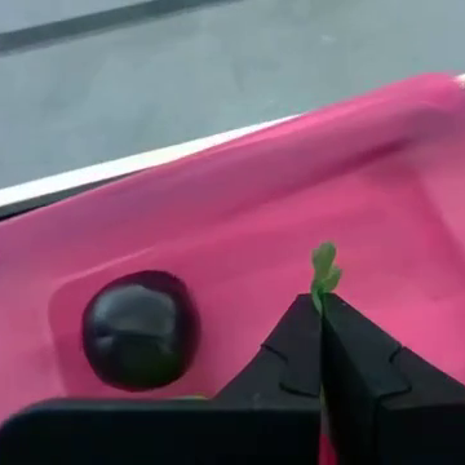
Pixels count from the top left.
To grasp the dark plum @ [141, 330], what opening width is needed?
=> 4.9 cm.
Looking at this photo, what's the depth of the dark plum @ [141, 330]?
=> 17.7 cm.
